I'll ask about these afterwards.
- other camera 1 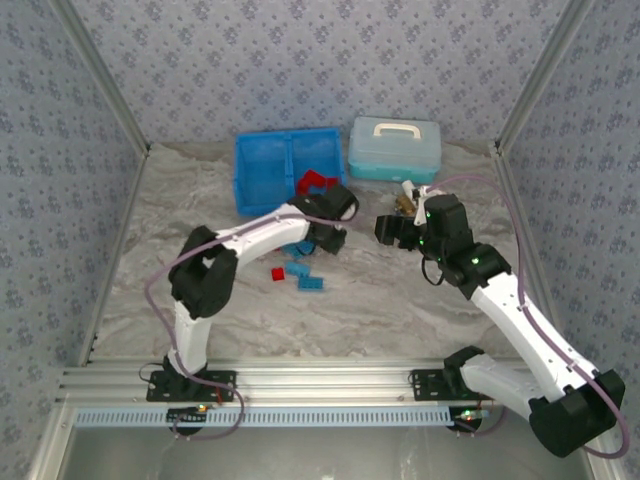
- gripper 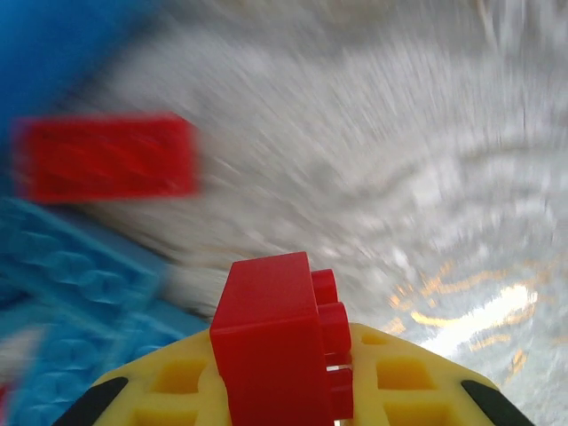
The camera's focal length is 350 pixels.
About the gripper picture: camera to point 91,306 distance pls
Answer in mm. 141 mm
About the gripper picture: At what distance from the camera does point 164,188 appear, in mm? 138 mm
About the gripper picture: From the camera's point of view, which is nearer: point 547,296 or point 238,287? point 238,287
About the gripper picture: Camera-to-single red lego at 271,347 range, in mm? 55 mm
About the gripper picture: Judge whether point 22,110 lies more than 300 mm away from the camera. no
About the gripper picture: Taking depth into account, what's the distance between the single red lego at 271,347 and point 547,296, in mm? 152 mm
